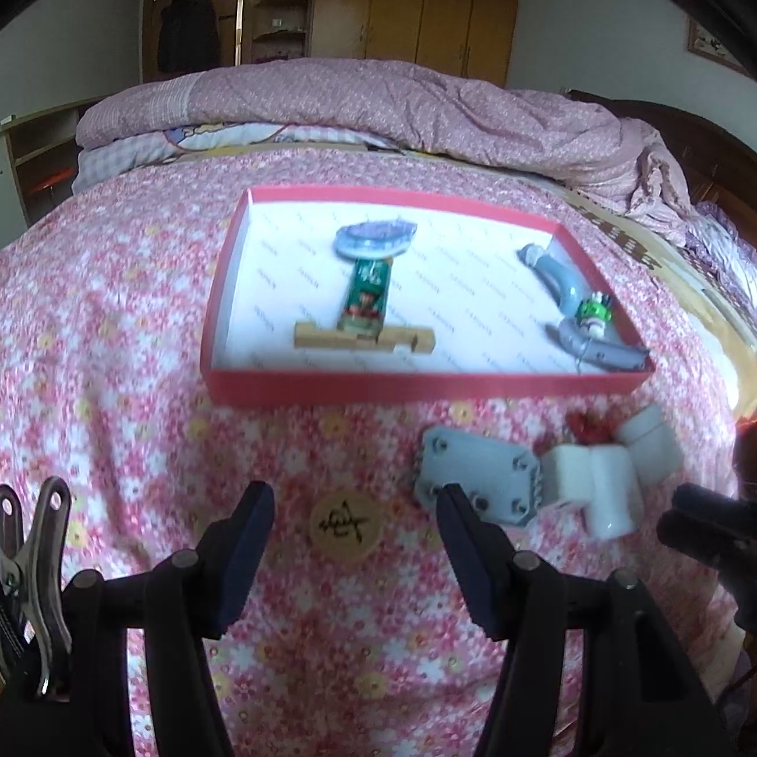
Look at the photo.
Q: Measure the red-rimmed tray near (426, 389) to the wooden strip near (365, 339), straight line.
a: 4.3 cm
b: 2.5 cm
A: a
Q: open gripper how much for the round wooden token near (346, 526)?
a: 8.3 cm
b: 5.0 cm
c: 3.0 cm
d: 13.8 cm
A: c
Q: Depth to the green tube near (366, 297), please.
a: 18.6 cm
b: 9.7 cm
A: a
